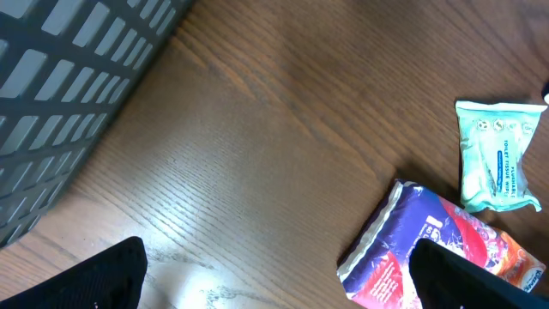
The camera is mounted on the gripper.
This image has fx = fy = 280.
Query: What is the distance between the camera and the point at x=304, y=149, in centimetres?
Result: 30.8 cm.
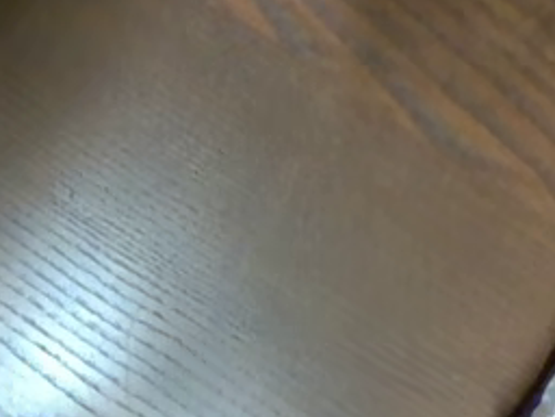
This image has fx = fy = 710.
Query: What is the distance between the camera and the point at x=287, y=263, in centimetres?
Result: 31.0 cm.
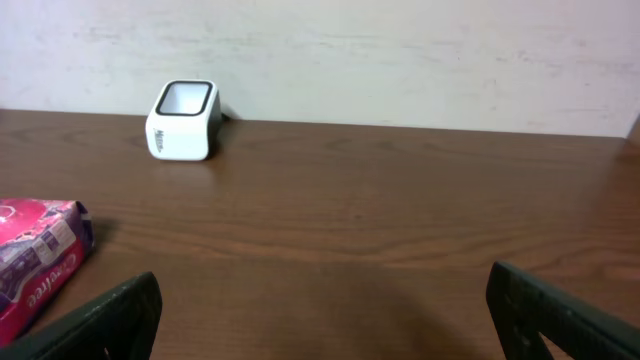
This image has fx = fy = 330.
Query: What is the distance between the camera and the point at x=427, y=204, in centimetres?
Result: 40.1 cm.
